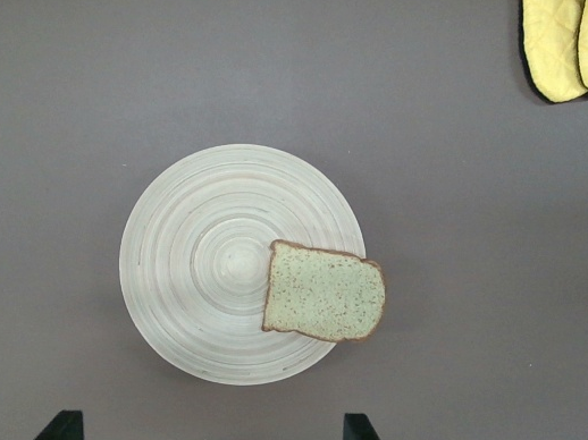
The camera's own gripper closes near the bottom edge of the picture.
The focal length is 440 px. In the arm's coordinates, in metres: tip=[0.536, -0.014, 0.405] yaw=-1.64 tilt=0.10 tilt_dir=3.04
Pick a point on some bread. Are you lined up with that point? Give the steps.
Bread: pixel (325, 294)
Going straight down, the gripper lands at: (235, 246)
Gap right in the image ≈ 0.106 m
Gap up in the image ≈ -0.054 m
Image right, in the arm's axes = (cos(yaw), sin(yaw)) = (cos(-1.64), sin(-1.64)) = (-0.069, -0.998)
Image up, in the arm's axes = (-sin(yaw), cos(yaw)) = (0.998, -0.069)
Move = gap right × image right + gap up × image up = 0.106 × (-0.069, -0.998) + (-0.054) × (0.998, -0.069) = (-0.061, -0.102) m
New position = tip + move = (0.536, -0.014) + (-0.061, -0.102) = (0.475, -0.116) m
Distance to move = √((-0.061)² + (-0.102)²) = 0.119 m
Lined up (within 0.02 m)? 0.119 ≥ 0.02, so no
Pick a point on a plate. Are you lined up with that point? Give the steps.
Plate: pixel (206, 285)
Going straight down, the gripper lands at: (235, 246)
Gap right in the image ≈ -0.040 m
Gap up in the image ≈ -0.050 m
Image right, in the arm's axes = (cos(yaw), sin(yaw)) = (cos(-1.64), sin(-1.64)) = (-0.069, -0.998)
Image up, in the arm's axes = (-sin(yaw), cos(yaw)) = (0.998, -0.069)
Move = gap right × image right + gap up × image up = -0.040 × (-0.069, -0.998) + (-0.050) × (0.998, -0.069) = (-0.047, 0.043) m
New position = tip + move = (0.536, -0.014) + (-0.047, 0.043) = (0.489, 0.029) m
Distance to move = √((-0.047)² + 0.043²) = 0.064 m
Lined up (within 0.02 m)? 0.064 ≥ 0.02, so no
